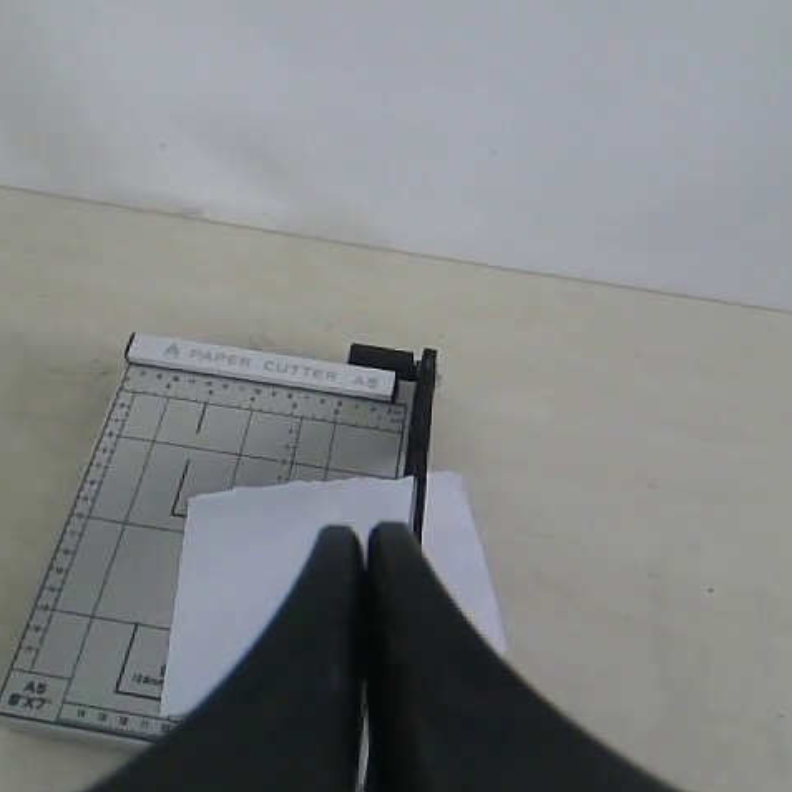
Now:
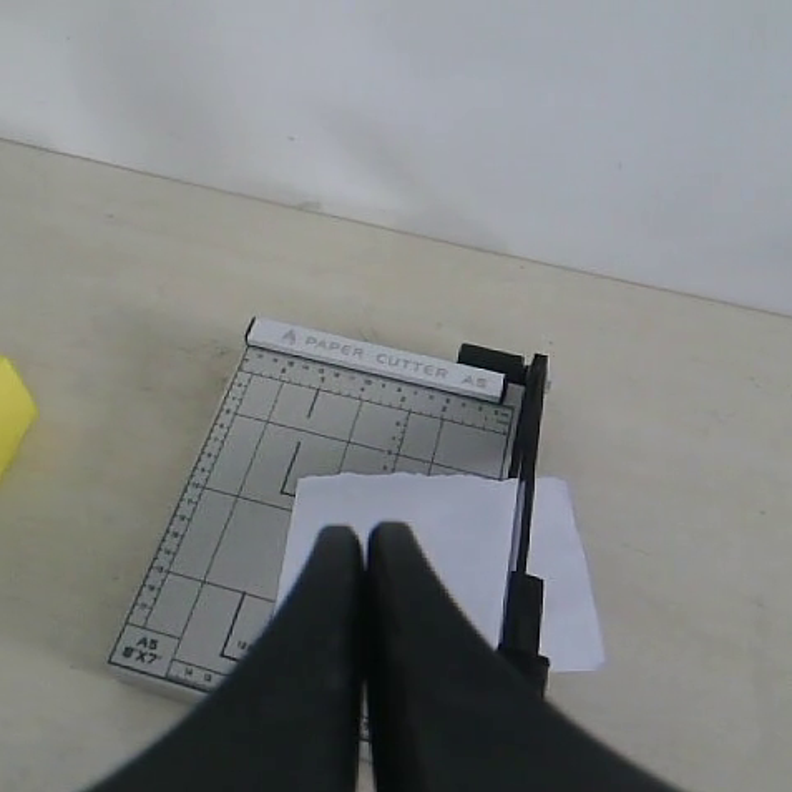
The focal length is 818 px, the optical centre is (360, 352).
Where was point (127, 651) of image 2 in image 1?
[13, 699]
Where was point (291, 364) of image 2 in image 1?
[176, 379]
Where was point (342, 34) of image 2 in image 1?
[202, 34]
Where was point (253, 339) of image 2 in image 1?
[133, 356]
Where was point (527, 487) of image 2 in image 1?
[419, 483]
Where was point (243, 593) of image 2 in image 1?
[136, 624]
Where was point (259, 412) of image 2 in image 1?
[145, 432]
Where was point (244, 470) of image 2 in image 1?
[131, 494]
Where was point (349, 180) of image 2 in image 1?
[226, 184]
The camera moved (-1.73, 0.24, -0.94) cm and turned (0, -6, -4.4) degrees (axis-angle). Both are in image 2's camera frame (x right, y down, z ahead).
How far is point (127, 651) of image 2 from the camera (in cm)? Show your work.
In image 1: (13, 699)
Lens distortion: small
Without the rotation = (13, 699) rotated by (0, 6, 4.4) degrees = (86, 662)
Parallax in x = 86 - 127 = -41 px
Pixels from centre = 86 - 360 = -274 px
Depth = (focal length * move right - pixels from centre * move ahead) / parallax = (818 * (-1.73) - (-274) * (-0.94)) / (-41) = (-1415.14 - 257.56) / (-41) = -1672.7 / (-41) = 40.8 cm
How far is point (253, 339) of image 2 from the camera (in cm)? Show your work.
In image 1: (133, 356)
Lens distortion: small
Without the rotation = (133, 356) rotated by (0, 6, 4.4) degrees = (223, 342)
Parallax in x = 223 - 253 = -30 px
Pixels from centre = 223 - 360 = -137 px
Depth = (focal length * move right - pixels from centre * move ahead) / parallax = (818 * (-1.73) - (-137) * (-0.94)) / (-30) = (-1415.14 - 128.78) / (-30) = -1543.92 / (-30) = 51.5 cm
